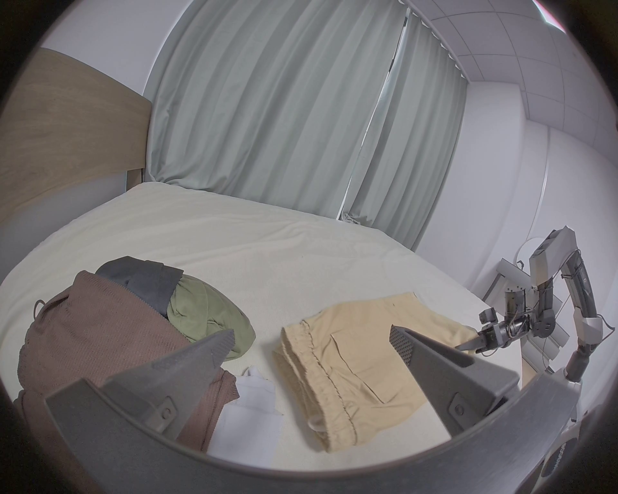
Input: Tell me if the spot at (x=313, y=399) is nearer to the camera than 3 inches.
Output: no
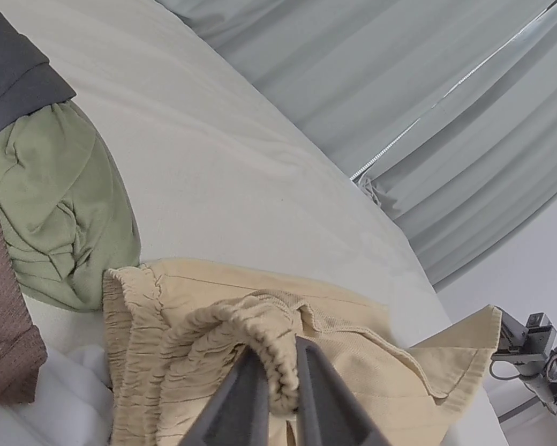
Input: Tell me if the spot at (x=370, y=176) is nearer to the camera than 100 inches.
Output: yes
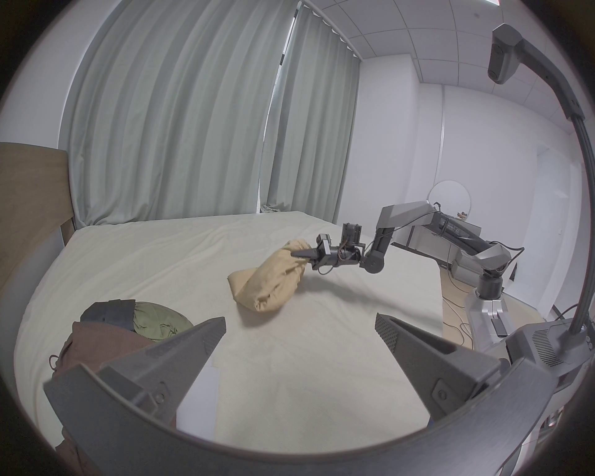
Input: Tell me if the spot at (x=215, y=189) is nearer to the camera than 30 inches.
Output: no
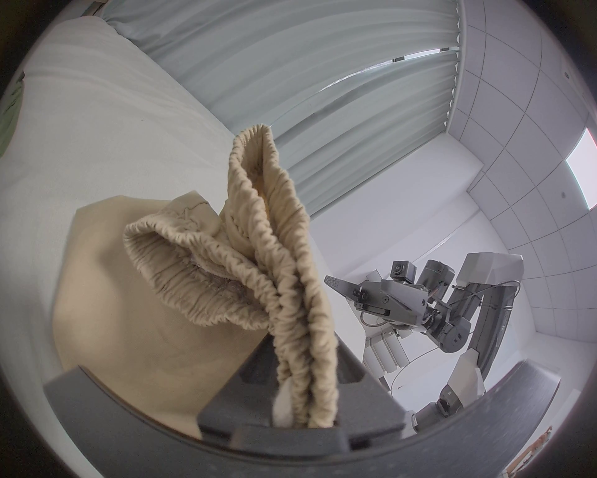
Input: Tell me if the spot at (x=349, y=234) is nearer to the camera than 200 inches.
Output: yes
